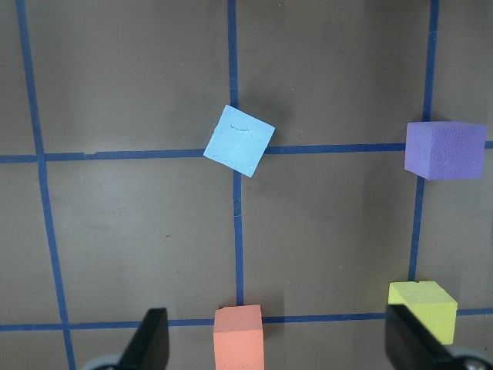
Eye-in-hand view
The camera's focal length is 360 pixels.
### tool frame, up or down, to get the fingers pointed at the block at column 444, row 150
Up

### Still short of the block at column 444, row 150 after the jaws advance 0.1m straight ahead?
Yes

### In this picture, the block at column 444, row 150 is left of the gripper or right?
right

